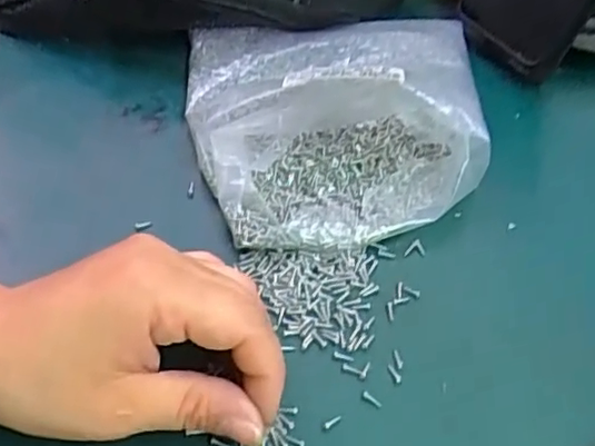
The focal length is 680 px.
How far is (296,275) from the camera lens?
0.313 meters

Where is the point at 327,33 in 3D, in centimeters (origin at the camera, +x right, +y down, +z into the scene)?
(1.8, -11.3, 40.8)

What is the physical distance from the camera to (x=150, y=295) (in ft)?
0.729

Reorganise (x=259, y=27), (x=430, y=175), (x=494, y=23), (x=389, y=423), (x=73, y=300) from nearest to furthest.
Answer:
(x=73, y=300) < (x=389, y=423) < (x=430, y=175) < (x=259, y=27) < (x=494, y=23)

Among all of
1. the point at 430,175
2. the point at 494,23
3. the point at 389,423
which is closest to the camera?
the point at 389,423

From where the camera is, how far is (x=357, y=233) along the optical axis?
0.324 metres

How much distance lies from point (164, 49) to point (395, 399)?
0.850 feet

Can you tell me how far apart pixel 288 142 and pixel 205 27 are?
9.9 cm

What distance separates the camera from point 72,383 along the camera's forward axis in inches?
8.75

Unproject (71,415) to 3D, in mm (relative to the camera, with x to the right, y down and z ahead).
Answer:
(-75, 64, 227)

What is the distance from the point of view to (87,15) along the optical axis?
42.9 cm

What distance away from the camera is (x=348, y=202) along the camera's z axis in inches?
13.25

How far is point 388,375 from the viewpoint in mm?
287

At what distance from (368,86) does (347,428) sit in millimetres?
163

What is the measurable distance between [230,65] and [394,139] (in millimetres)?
104

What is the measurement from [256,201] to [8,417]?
0.146m

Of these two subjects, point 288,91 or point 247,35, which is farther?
point 247,35

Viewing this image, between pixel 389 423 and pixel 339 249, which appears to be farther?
pixel 339 249

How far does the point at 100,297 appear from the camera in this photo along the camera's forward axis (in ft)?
0.721

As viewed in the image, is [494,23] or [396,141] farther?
[494,23]

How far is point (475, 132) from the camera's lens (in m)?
0.326

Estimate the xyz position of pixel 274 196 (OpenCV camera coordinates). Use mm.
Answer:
(-12, -13, 336)

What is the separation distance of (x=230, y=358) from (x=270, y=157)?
0.458ft
